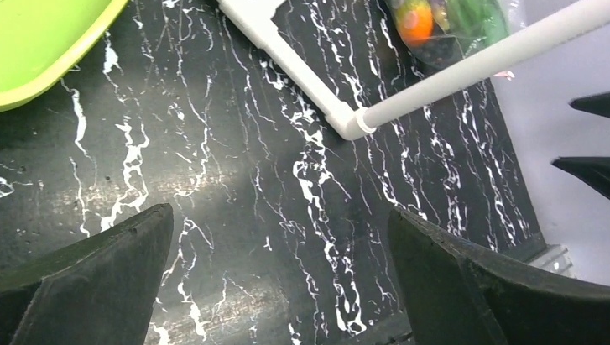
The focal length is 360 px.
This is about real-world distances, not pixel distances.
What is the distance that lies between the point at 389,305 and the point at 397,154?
211 millimetres

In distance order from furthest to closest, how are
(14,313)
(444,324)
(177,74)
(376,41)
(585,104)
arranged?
(376,41) > (585,104) > (177,74) > (444,324) > (14,313)

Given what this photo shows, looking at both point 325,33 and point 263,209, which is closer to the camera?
point 263,209

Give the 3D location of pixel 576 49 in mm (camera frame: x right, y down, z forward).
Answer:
(503, -229, 692)

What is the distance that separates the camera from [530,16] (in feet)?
2.433

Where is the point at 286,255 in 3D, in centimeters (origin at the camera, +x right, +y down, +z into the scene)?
(-2.1, 9.2, 40.4)

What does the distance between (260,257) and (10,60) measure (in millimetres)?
290

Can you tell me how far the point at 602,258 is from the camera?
721mm

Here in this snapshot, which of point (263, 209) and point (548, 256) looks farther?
point (548, 256)

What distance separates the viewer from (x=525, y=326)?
2.65 inches

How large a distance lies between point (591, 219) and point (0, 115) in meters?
0.925

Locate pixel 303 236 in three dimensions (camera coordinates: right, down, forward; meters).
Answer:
(-0.003, 0.073, 0.421)

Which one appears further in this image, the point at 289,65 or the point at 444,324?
the point at 289,65

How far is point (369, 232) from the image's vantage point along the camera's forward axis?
48.1 centimetres

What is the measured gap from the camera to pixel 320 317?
0.410 m

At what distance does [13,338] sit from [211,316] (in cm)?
30.4

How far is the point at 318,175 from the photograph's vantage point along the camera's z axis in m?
0.453

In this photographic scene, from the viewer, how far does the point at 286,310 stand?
38.9 cm

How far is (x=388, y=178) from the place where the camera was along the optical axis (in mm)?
525

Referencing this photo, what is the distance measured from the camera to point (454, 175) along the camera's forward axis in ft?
2.017

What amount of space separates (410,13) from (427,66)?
0.107m

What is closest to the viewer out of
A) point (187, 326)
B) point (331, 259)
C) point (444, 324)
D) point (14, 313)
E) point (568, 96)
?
point (14, 313)

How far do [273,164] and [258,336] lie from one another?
0.602 feet
